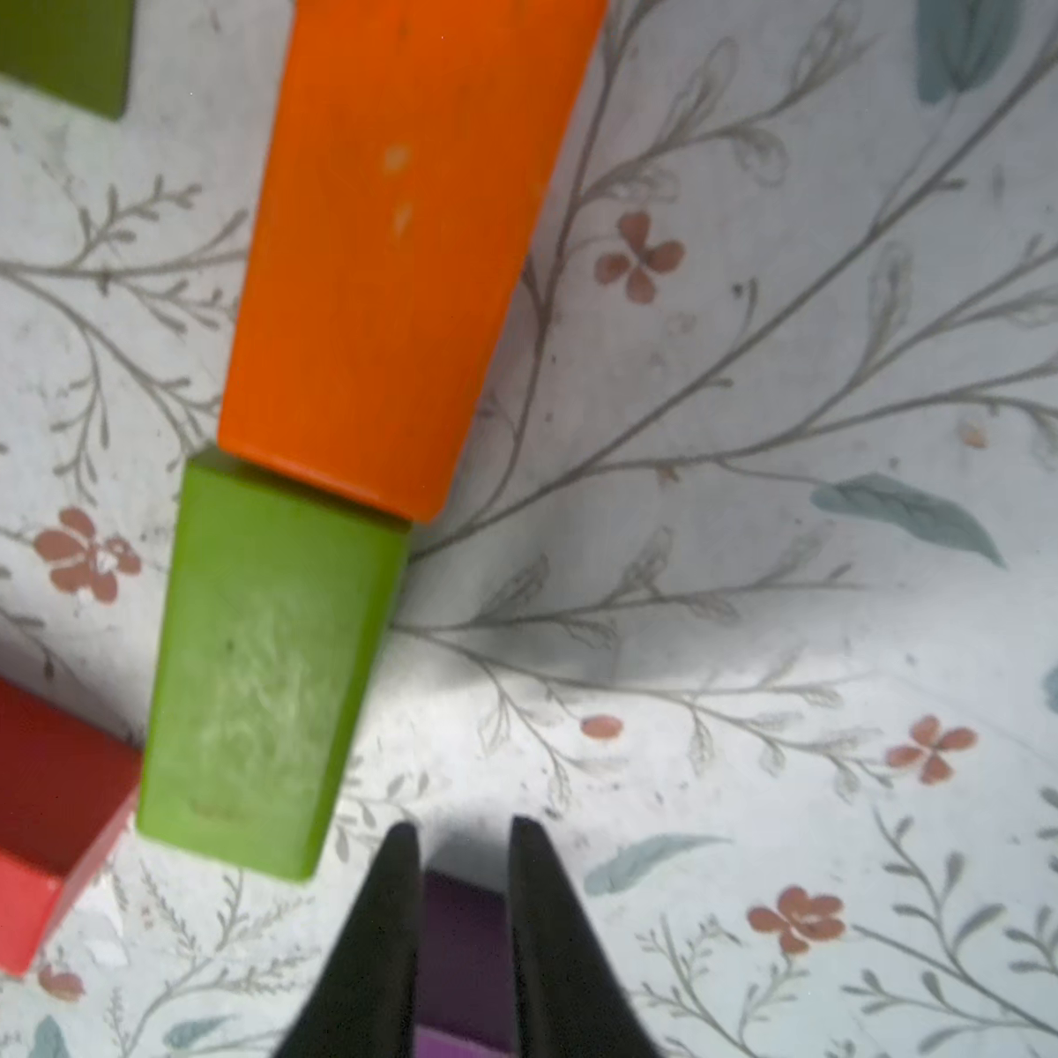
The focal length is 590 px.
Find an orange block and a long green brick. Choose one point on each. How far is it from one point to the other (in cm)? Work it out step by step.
Orange block: at (424, 90), depth ~ 6.0 cm
Long green brick: at (60, 46), depth ~ 7.3 cm
Difference across the image ~ 4.8 cm
Depth difference = 7.3 - 6.0 = 1.3 cm
Total distance = sqrt(difference across the image**2 + depth difference**2) = sqrt(4.8**2 + 1.3**2) = 5.0 cm
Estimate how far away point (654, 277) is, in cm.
9.1
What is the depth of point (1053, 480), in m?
0.097
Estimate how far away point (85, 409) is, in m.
0.103
